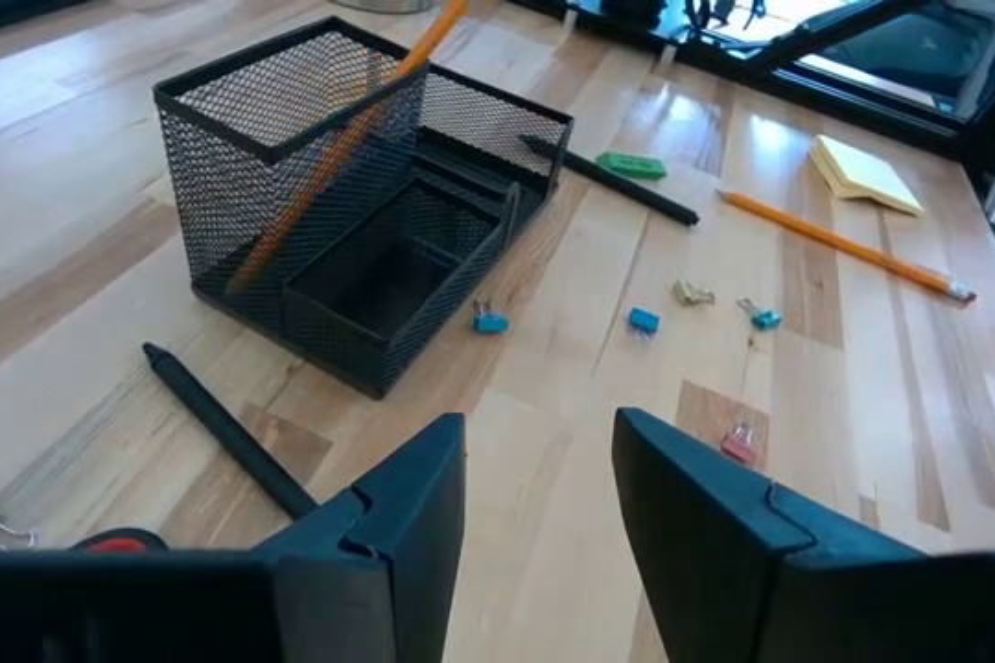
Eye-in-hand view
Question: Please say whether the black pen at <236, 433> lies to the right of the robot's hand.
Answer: no

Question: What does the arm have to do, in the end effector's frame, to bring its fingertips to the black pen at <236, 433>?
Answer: left: 0.106 m; down: 0.056 m; forward: 0.102 m

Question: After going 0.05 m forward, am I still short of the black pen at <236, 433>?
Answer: yes

